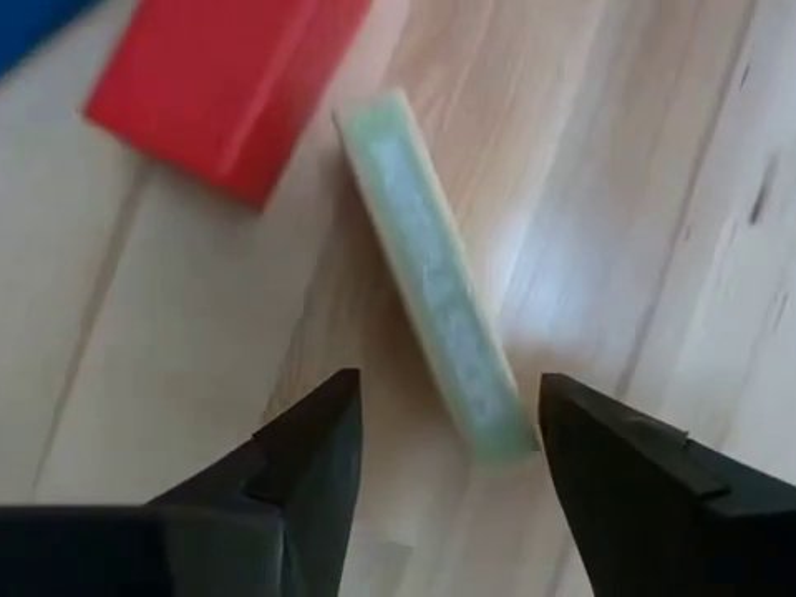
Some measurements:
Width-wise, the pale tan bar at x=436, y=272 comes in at 1.3 cm.
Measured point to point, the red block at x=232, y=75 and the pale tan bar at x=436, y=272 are 5.1 cm apart.
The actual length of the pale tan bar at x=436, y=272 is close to 7.3 cm.
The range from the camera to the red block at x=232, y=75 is 9.6 cm.
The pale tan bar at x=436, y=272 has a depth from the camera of 10.1 cm.
